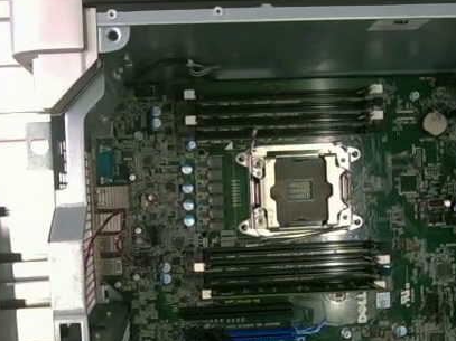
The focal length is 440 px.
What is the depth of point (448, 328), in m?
0.368
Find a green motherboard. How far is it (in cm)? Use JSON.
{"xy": [351, 297], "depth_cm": 36.4}
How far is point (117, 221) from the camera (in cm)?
32.7
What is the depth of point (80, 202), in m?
0.221
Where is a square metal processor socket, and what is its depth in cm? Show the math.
Position in the image: (299, 186)
Edges: (249, 192), (349, 189)
Span in pixels = √((349 - 249)² + (192 - 189)²) = 100 px
True span ≈ 8.3 cm
Distance from the camera = focal length × true span / span in pixels = 440 × 8.3 / 100 = 36.5 cm
